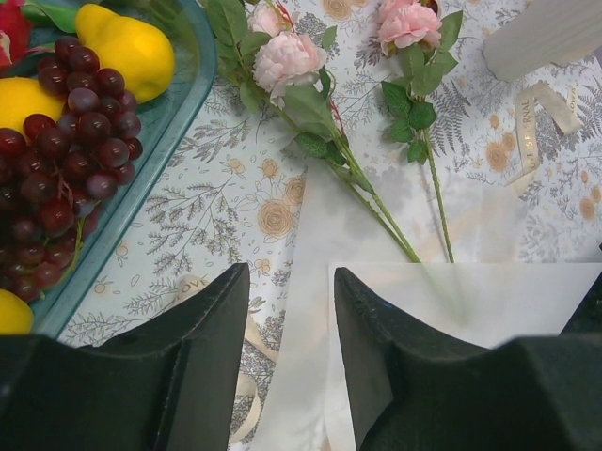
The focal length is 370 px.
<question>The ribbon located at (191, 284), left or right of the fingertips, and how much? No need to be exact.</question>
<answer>4 in left</answer>
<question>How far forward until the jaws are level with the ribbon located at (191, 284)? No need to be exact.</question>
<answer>4 in</answer>
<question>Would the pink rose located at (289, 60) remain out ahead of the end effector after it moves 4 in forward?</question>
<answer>Yes</answer>
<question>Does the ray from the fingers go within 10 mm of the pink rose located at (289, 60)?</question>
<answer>No</answer>
